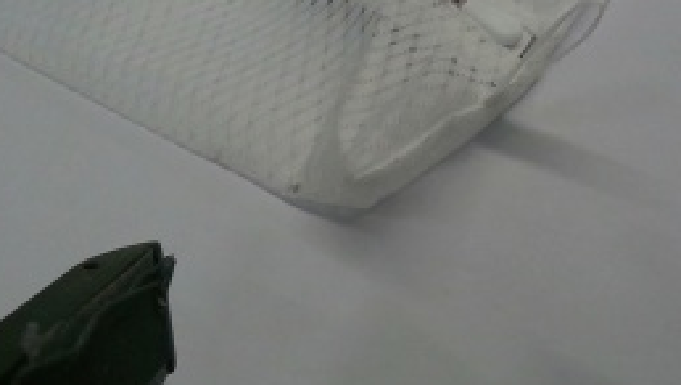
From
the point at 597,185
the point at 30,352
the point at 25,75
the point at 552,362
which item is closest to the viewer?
the point at 30,352

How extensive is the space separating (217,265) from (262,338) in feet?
0.082

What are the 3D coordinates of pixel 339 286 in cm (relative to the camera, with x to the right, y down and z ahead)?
(0.0, 2.4, 14.6)

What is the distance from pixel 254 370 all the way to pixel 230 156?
0.213 feet

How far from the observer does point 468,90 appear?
154 millimetres

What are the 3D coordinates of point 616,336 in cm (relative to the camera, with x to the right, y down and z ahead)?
(6.5, 3.4, 12.7)

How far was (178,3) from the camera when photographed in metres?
0.216

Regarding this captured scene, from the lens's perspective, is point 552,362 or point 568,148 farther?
point 568,148

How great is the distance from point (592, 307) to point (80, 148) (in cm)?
15.5

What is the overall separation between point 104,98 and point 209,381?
0.104 m

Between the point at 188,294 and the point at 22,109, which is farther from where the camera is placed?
the point at 22,109

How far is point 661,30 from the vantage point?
17.6cm

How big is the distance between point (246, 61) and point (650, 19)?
131 millimetres

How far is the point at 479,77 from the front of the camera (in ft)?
0.520

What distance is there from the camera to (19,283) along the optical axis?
0.526 ft

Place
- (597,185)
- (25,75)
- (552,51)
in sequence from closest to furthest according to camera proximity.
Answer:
(597,185) < (552,51) < (25,75)

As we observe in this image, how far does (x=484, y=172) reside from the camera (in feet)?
0.515

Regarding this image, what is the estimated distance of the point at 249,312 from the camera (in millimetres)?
146

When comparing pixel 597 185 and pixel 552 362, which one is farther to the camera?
pixel 597 185

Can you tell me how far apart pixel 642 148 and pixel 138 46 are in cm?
16.5

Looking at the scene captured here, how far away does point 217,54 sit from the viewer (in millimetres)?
197

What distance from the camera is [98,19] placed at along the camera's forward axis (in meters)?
0.217

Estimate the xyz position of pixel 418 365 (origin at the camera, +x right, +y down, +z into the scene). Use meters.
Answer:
(0.019, 0.041, 0.132)
